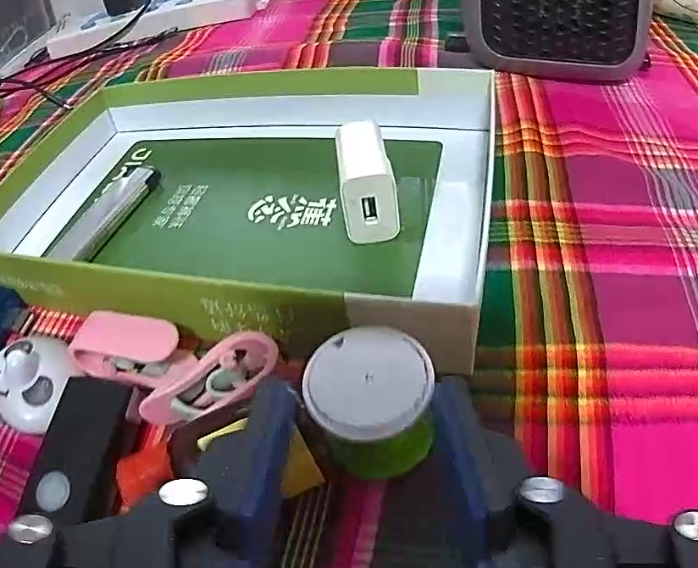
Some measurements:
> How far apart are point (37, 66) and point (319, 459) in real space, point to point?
They're about 22.8 inches apart.
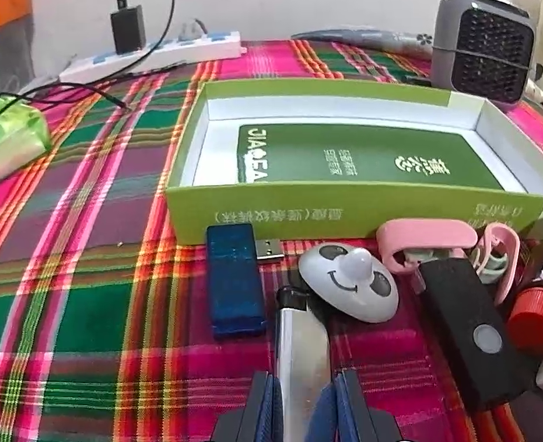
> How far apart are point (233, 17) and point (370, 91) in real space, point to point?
They're about 18.2 inches apart.
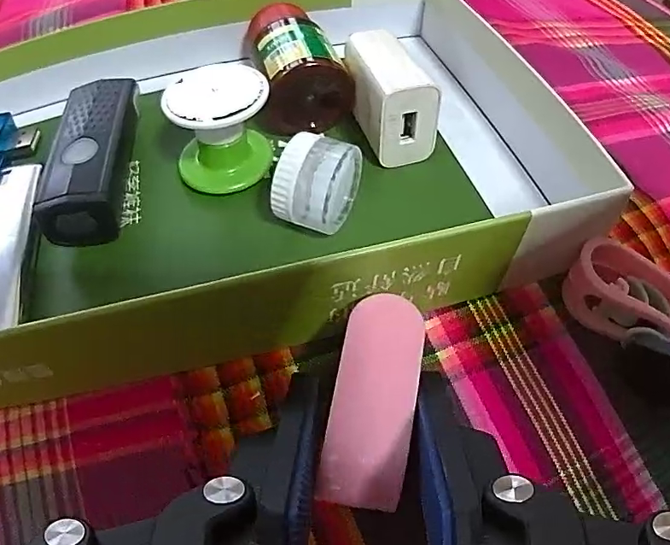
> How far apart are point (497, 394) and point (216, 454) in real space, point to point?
They're about 2.9 inches apart.
